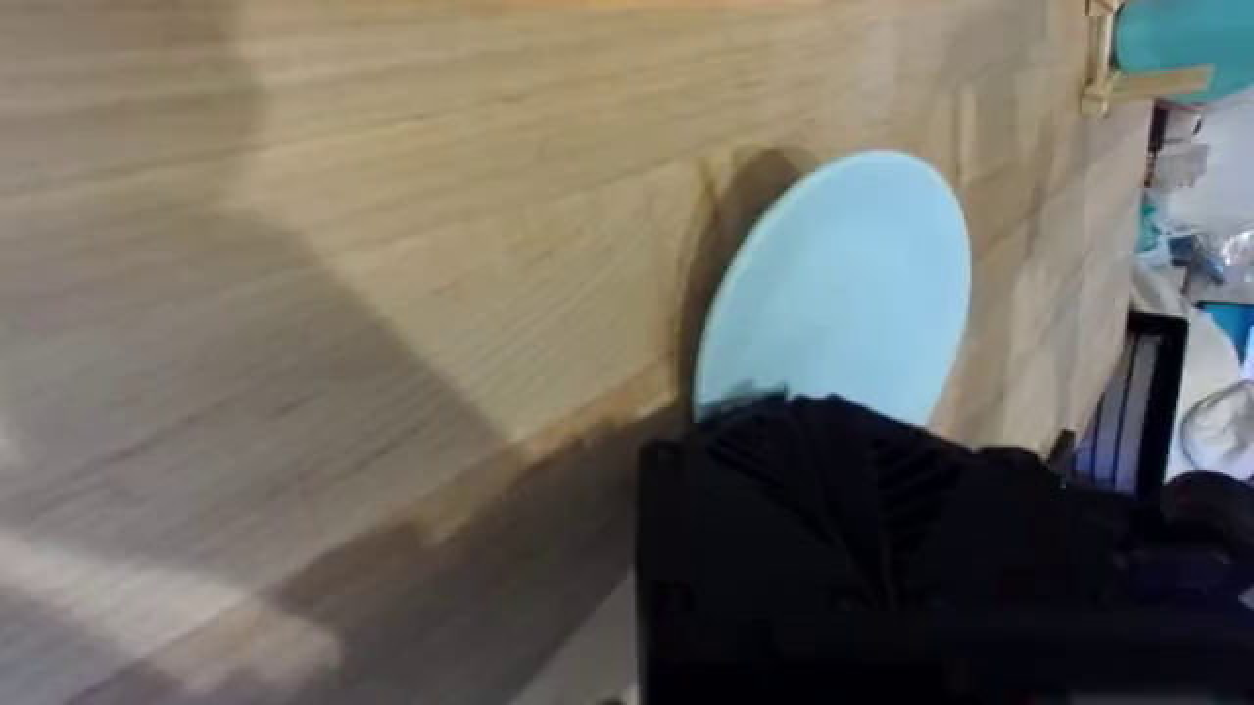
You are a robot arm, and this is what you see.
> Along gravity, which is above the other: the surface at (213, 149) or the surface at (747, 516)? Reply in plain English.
Of the surface at (213, 149) and the surface at (747, 516), the surface at (747, 516) is higher.
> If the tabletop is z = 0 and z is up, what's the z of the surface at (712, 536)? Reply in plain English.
The surface at (712, 536) is 5.0 centimeters above the tabletop.
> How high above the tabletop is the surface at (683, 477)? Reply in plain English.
Relative to the tabletop, the height of the surface at (683, 477) is 3.8 centimeters.
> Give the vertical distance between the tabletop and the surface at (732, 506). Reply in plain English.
The surface at (732, 506) is 4.9 centimeters above the tabletop.
